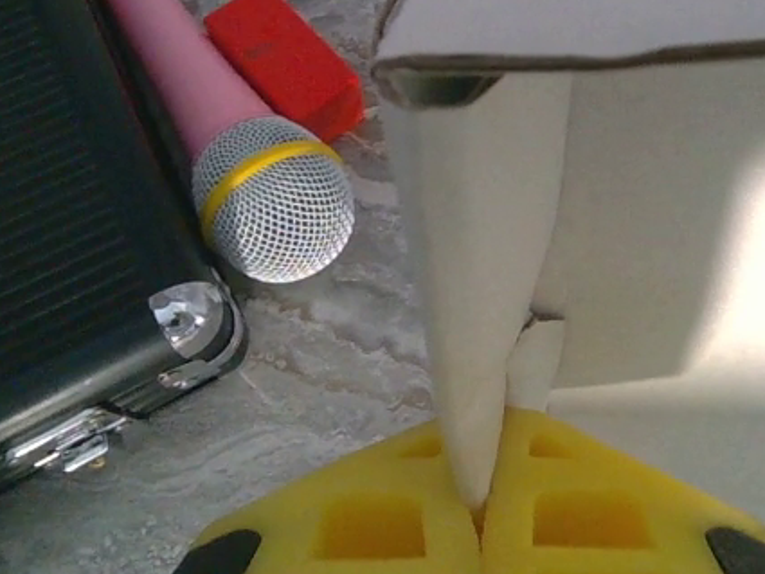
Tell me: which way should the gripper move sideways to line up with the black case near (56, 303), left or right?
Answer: Left
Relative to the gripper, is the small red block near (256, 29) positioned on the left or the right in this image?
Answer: Left
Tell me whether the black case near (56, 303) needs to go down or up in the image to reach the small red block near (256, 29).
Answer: Up
